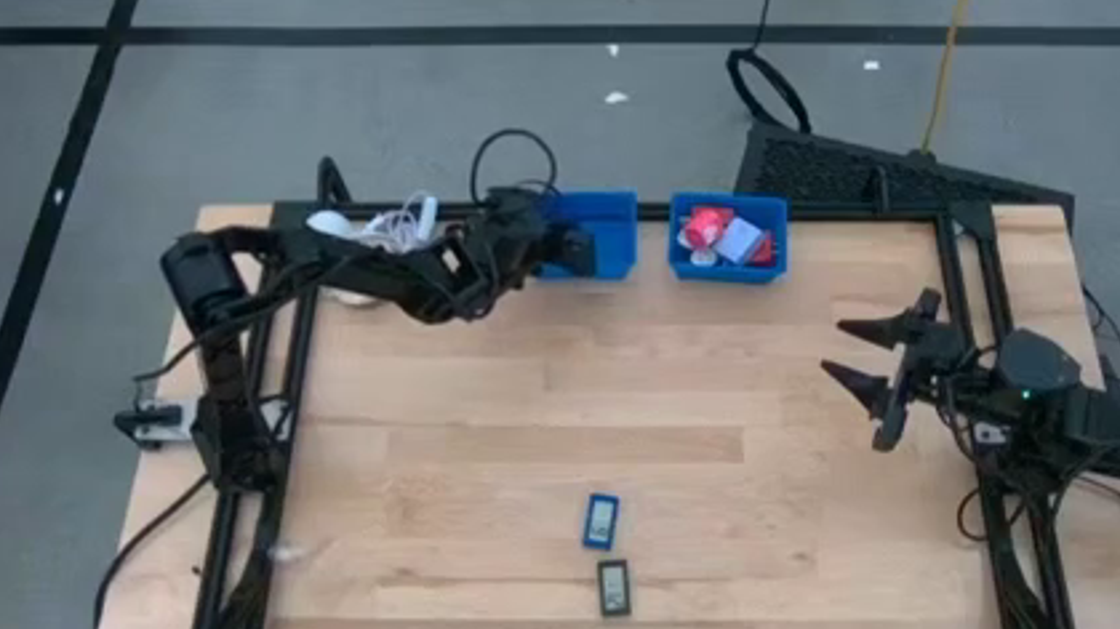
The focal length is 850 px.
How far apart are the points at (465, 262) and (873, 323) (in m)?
0.449
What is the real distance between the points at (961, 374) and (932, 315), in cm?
7.1
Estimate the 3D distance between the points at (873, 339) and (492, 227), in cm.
43.5
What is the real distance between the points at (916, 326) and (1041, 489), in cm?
23.3
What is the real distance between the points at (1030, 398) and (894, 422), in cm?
12.7
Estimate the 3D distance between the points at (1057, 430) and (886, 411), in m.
0.165
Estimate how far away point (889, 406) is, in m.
0.862
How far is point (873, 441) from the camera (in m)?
0.875
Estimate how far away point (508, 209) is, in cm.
92.1
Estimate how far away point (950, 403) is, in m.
0.883
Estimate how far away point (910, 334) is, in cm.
91.6
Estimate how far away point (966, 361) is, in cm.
88.1
